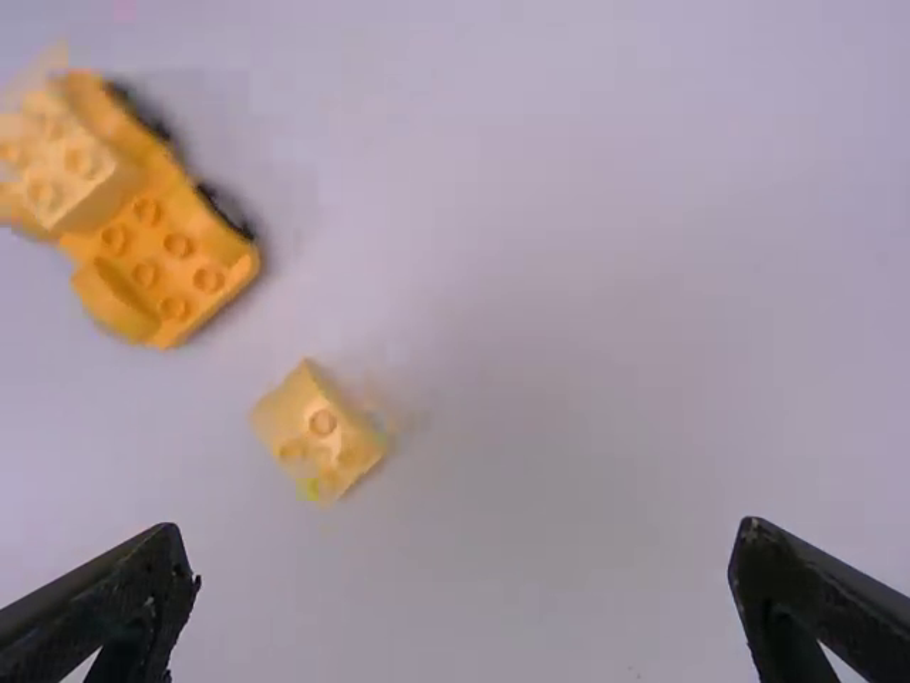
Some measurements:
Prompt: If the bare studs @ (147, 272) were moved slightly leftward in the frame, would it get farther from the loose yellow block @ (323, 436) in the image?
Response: yes

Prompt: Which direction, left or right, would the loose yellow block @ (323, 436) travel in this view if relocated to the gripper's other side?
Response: right

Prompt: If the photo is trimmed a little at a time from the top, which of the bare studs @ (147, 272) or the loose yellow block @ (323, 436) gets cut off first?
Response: the bare studs

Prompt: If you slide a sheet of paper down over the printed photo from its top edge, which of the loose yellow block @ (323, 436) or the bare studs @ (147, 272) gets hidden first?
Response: the bare studs

